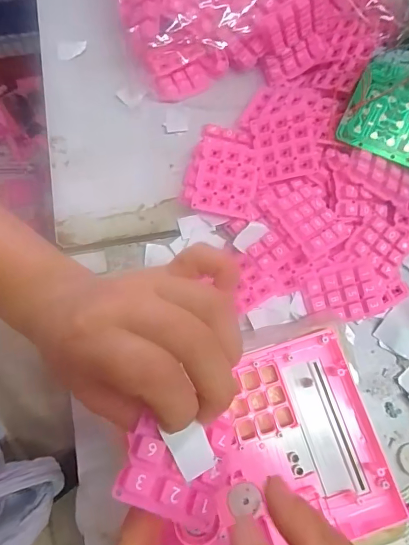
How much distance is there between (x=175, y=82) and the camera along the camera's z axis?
0.382m

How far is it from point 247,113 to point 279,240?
131 millimetres

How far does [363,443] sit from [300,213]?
0.586ft

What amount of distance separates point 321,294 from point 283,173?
4.23 inches

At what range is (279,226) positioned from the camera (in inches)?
13.06

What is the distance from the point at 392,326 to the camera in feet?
1.091

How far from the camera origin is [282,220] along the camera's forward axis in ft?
1.067

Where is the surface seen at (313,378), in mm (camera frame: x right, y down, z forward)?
(80, 79, 296)

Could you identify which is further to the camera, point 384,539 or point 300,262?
point 300,262

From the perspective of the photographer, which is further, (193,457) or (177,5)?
(177,5)

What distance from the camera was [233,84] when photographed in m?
0.389

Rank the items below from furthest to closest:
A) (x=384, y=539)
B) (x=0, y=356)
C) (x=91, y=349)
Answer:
(x=0, y=356) > (x=384, y=539) > (x=91, y=349)

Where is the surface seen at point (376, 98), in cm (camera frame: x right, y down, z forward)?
(14.2, -14.4, 33.2)

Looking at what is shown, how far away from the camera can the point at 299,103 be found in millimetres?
358

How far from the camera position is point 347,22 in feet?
1.148

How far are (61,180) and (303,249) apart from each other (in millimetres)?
222

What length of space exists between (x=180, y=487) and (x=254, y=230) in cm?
21.1

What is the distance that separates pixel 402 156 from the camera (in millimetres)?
335

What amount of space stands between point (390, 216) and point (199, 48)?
8.94 inches

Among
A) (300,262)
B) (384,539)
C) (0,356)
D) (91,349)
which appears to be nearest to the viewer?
(91,349)

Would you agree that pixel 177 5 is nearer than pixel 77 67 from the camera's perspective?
Yes

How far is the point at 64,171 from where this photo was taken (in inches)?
14.38

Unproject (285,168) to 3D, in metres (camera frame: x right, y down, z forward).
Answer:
(0.069, -0.089, 0.342)
